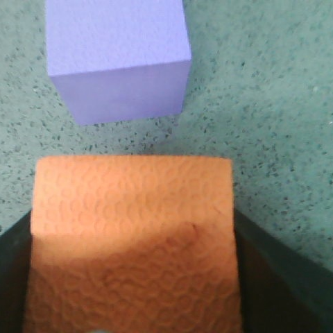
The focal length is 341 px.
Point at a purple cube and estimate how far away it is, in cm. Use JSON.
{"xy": [115, 56], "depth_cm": 13.8}
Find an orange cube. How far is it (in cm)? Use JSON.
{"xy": [132, 236], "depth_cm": 9.4}
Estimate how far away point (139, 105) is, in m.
0.172
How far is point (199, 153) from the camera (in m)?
0.186
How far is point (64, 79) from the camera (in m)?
0.141
